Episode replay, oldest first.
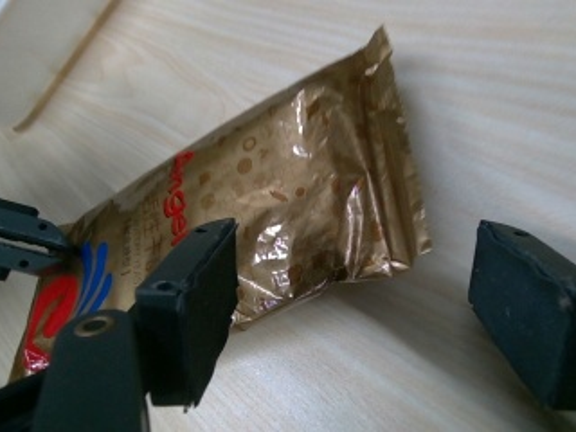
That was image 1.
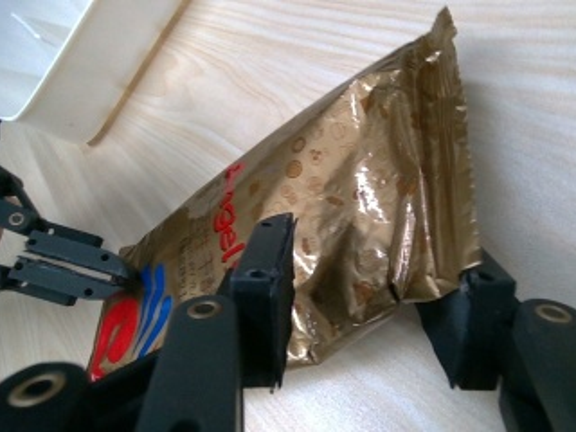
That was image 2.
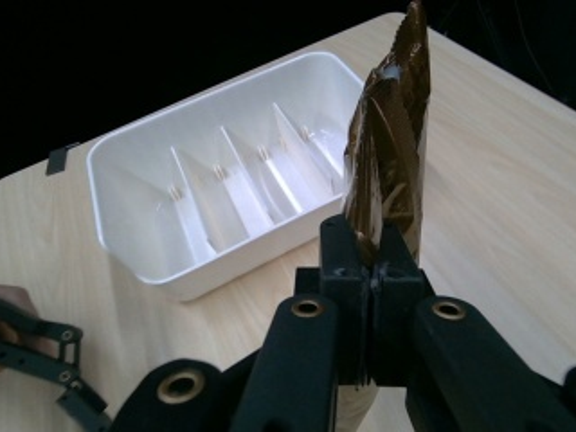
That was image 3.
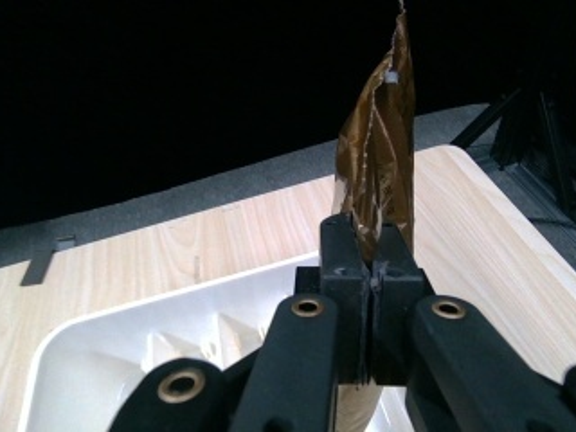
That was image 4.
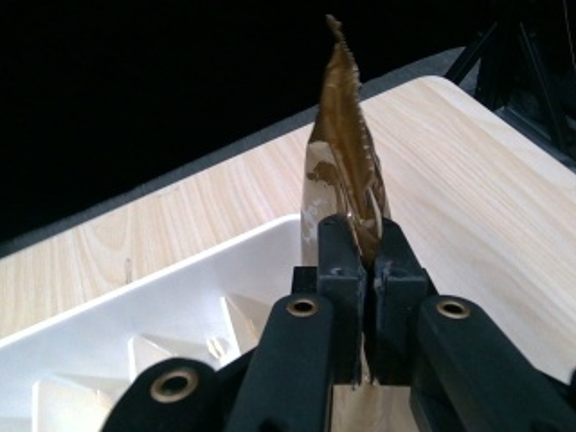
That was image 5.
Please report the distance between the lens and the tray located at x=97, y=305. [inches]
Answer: 7.7 in
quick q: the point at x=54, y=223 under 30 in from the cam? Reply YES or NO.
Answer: NO
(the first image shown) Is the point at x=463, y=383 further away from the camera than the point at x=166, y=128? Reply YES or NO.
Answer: NO
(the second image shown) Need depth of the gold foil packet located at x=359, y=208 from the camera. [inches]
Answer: 3.5 in
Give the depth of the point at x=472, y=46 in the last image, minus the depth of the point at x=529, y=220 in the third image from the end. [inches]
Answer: 28.8 in
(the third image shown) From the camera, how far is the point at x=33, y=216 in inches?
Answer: 17.7 in
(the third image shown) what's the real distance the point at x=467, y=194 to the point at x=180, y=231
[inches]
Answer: 10.7 in
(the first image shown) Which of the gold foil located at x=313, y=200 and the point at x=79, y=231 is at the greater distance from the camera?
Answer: the point at x=79, y=231
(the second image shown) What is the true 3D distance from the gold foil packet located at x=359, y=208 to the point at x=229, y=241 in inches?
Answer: 2.0 in
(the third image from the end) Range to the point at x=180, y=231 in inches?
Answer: 15.3 in
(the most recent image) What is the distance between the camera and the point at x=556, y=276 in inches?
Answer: 9.6 in
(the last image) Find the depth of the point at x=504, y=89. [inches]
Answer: 45.5 in
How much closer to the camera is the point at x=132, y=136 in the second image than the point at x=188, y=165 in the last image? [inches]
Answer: 29.7 in
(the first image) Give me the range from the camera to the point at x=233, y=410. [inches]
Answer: 5.5 in
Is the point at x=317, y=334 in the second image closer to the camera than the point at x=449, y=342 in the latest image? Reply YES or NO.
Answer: NO
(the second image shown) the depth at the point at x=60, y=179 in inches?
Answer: 13.0 in
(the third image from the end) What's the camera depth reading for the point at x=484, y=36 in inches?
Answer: 48.5 in
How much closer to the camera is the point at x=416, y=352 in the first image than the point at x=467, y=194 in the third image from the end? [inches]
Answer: 8.9 in
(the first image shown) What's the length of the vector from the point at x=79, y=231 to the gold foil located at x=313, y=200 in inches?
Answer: 4.8 in
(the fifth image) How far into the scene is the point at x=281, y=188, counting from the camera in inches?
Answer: 13.5 in
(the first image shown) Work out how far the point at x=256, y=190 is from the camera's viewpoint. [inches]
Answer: 5.3 in
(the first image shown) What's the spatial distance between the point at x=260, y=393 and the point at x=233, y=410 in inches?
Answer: 0.5 in
